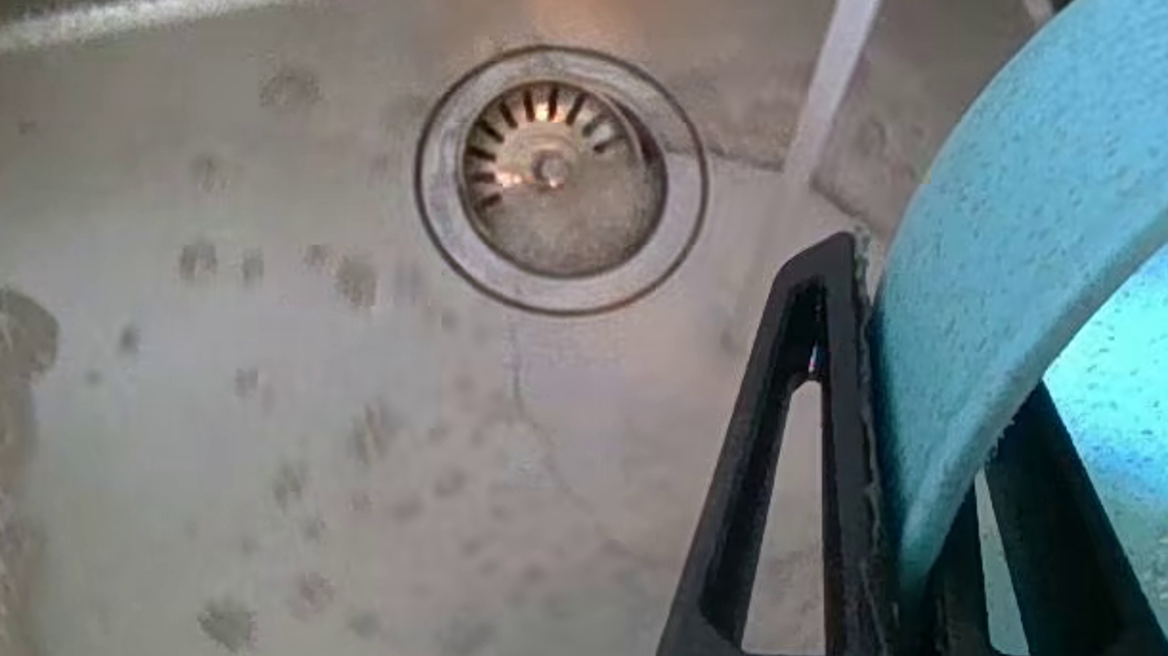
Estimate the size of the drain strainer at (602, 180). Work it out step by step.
Actual size ≈ 12.3 cm
Edge pixels: (419, 180), (704, 180)
Size in the image = 704 − 419 = 285 px
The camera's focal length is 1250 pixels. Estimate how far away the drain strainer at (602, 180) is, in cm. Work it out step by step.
Depth = focal length × actual size / size in the image = 1250 × 12.3 / 285 = 53.9 cm
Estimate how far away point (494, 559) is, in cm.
48.8
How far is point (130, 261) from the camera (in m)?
0.483
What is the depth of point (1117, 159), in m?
0.097
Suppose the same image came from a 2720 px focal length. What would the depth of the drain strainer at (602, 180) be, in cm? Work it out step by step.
Depth = focal length × actual size / size in the image = 2720 × 12.3 / 285 = 117.4 cm
